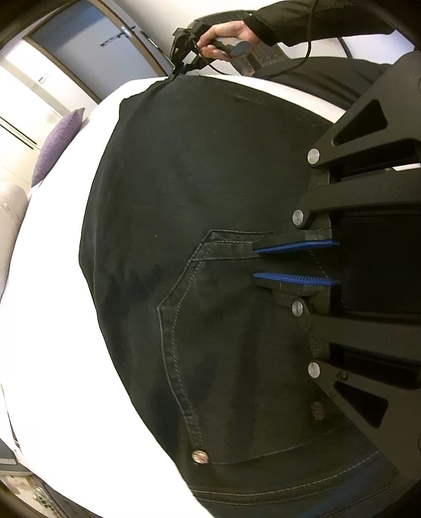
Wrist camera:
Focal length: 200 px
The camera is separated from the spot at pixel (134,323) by 14.6 cm.
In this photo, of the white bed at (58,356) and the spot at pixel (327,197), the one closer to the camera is the spot at pixel (327,197).
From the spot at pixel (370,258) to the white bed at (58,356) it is 36.7 cm.
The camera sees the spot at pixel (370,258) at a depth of 10.2 cm.
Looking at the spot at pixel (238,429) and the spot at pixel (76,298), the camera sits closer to the spot at pixel (238,429).
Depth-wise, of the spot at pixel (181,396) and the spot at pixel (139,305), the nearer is the spot at pixel (181,396).
